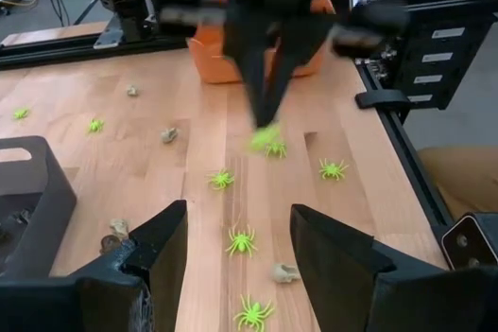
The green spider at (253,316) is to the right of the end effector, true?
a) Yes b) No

a

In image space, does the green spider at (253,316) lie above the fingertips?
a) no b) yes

a

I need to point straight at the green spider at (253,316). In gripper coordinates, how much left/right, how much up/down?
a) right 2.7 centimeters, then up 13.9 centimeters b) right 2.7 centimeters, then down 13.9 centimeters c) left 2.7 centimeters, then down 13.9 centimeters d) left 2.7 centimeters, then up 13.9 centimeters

b

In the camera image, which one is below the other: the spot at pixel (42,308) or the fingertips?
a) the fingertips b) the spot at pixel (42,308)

b

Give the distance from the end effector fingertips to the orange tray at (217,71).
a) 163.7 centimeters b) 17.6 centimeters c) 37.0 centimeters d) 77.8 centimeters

c

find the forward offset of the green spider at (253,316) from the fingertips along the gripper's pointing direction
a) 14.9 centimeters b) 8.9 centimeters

b

